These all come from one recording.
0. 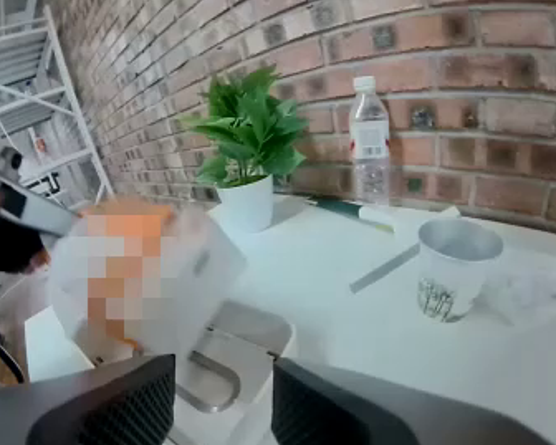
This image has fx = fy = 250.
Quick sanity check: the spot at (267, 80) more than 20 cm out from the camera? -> yes
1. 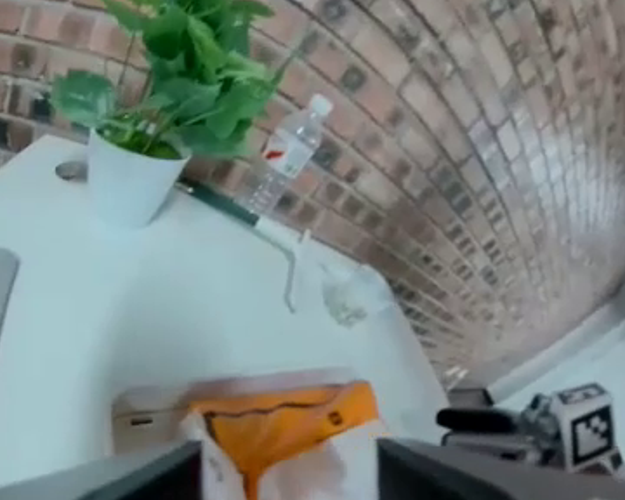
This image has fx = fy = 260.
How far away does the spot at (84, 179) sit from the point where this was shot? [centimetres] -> 27.1
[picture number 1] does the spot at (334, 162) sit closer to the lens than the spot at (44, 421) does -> no
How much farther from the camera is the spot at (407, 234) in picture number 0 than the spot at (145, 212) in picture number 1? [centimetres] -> 9.3
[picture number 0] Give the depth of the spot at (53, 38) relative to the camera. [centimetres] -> 100.3
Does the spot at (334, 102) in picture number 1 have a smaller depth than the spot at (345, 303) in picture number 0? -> no
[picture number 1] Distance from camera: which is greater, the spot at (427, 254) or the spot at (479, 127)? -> spot at (427, 254)
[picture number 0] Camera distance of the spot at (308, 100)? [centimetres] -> 46.8
